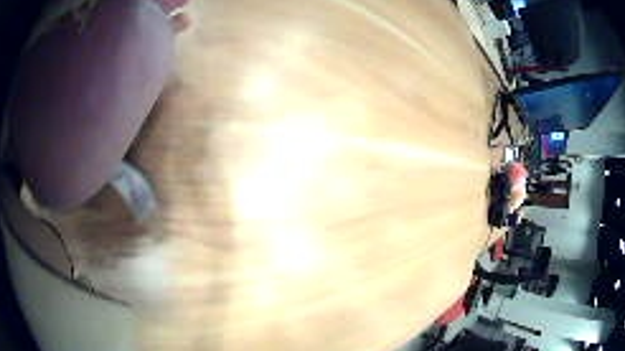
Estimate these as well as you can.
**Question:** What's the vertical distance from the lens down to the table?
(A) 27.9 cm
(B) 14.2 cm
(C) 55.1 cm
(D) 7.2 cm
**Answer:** (B) 14.2 cm

